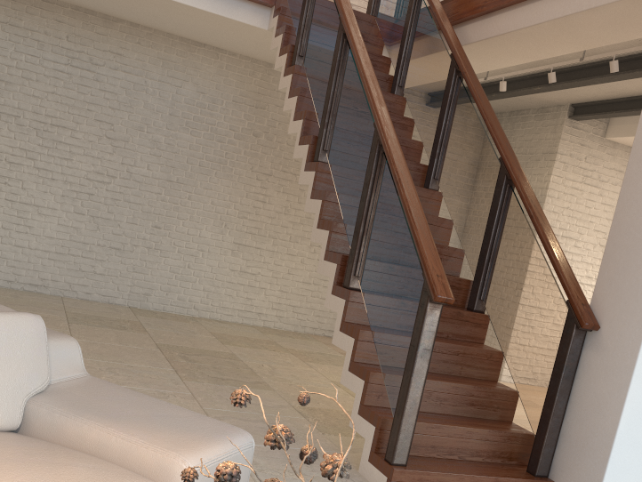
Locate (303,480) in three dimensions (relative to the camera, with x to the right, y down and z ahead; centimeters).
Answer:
(-3, 39, 124)

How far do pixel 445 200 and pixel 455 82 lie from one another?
867 mm

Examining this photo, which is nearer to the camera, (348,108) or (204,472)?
(204,472)

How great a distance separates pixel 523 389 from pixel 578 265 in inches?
185

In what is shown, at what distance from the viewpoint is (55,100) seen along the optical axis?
8282 mm

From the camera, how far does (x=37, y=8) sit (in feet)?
26.9

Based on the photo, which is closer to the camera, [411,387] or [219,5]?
[411,387]

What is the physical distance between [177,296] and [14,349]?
20.6 ft

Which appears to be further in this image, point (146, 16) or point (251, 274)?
point (251, 274)

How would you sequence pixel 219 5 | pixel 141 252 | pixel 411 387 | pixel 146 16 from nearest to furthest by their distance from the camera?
pixel 411 387 < pixel 219 5 < pixel 146 16 < pixel 141 252

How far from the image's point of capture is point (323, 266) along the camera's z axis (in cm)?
513

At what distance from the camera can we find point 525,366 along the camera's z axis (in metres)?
4.42

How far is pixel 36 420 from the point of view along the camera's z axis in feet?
8.36

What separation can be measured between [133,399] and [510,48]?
463 cm

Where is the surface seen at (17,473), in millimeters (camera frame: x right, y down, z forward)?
(-808, 612, 2011)

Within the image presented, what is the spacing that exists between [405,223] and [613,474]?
5.56 feet

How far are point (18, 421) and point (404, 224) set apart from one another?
233 centimetres

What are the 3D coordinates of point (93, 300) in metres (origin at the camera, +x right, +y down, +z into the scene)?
(-2.45, 0.65, 8.51)

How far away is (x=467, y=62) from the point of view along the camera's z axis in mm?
5882

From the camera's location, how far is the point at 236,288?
9.03m

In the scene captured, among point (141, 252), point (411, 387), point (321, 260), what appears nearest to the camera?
point (411, 387)

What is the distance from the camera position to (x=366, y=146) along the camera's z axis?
493 cm

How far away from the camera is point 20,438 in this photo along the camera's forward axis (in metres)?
2.40
